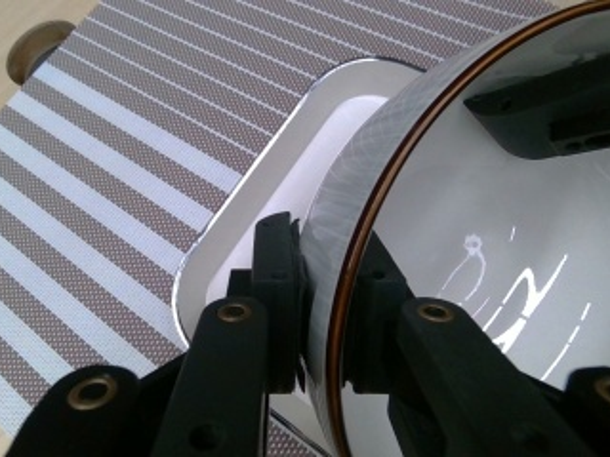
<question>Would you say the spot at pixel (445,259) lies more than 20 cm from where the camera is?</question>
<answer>nope</answer>
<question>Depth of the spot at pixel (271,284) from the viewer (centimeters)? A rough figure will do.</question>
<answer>8 cm</answer>
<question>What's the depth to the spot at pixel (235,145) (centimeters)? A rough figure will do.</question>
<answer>20 cm</answer>
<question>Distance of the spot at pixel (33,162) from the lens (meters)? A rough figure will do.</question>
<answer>0.21 m</answer>
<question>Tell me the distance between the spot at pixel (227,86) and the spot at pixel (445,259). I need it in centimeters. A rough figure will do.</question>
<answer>14 cm</answer>
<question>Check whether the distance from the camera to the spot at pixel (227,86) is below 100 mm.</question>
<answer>nope</answer>
